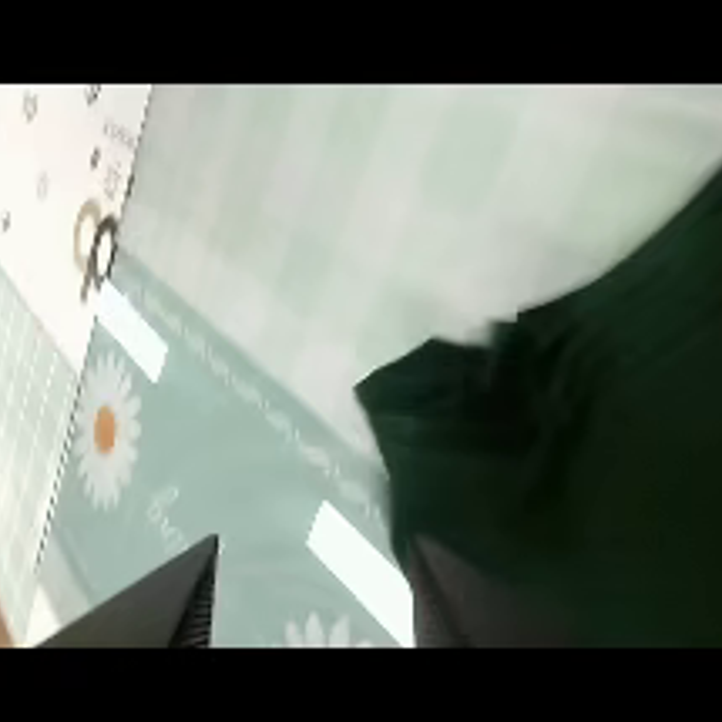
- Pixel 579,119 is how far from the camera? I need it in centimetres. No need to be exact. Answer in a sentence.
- Its depth is about 29cm.
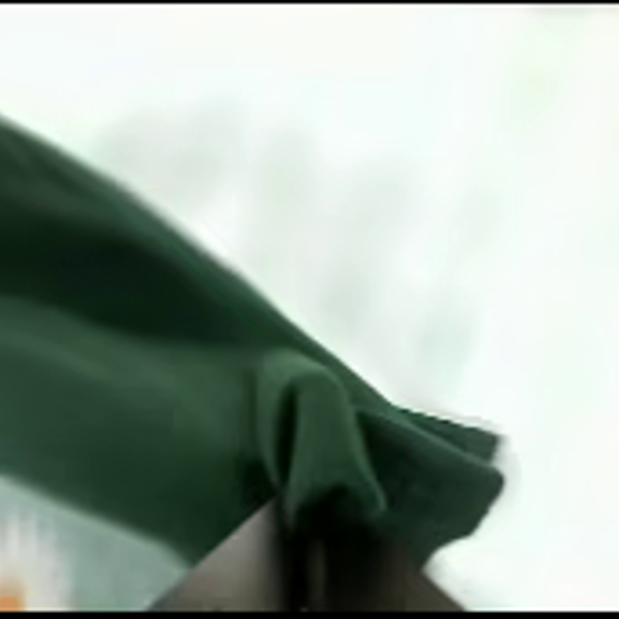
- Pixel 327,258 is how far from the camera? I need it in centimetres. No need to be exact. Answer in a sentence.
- Its depth is about 58cm.
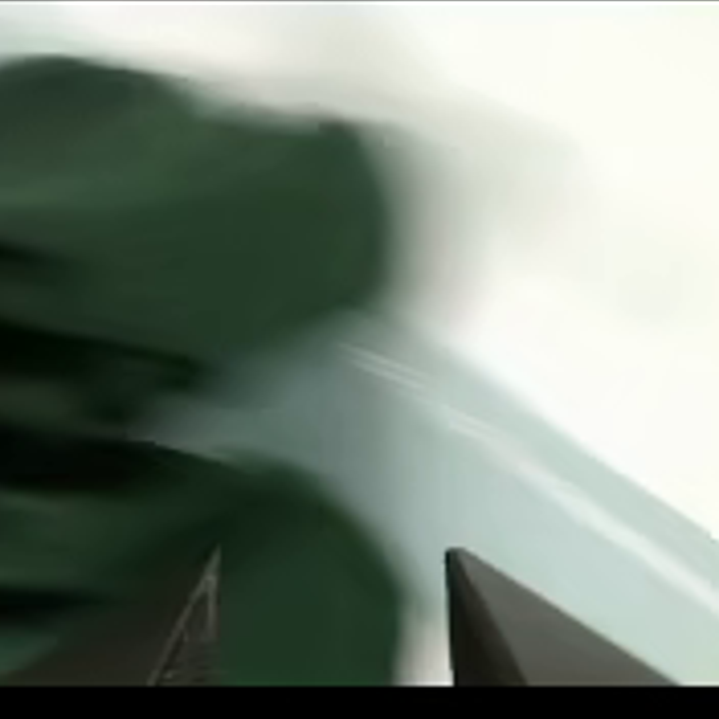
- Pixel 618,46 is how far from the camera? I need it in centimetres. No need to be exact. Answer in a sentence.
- Its depth is about 33cm.
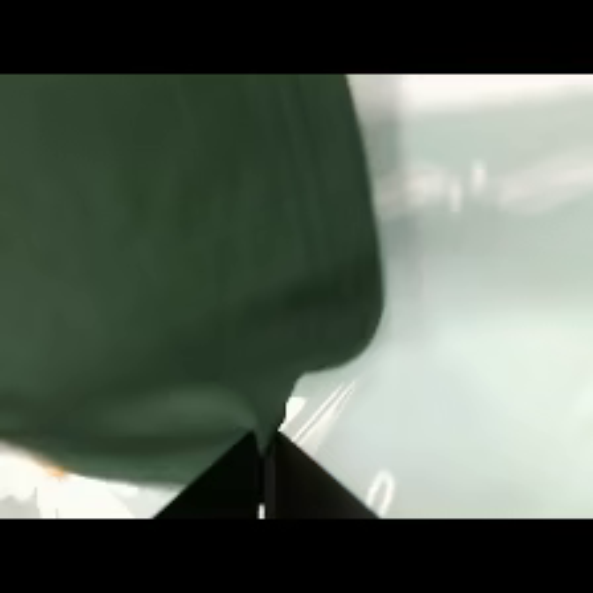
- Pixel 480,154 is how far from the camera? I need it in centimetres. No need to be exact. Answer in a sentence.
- Its depth is about 15cm.
